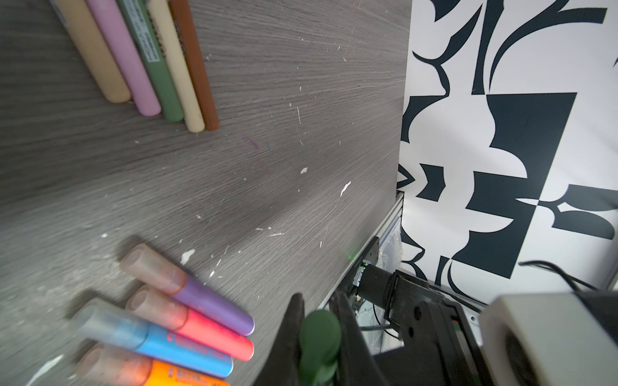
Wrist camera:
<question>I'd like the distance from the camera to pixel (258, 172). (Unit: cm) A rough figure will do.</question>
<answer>approximately 20 cm</answer>
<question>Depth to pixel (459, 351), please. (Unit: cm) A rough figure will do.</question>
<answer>approximately 12 cm</answer>
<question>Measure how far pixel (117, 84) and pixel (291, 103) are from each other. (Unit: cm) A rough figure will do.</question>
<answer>approximately 13 cm</answer>
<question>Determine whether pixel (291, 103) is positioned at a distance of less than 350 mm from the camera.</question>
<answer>yes</answer>
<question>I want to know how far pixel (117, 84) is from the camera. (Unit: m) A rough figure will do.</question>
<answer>approximately 0.11 m</answer>
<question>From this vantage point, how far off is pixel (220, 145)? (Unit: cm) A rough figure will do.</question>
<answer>approximately 16 cm</answer>
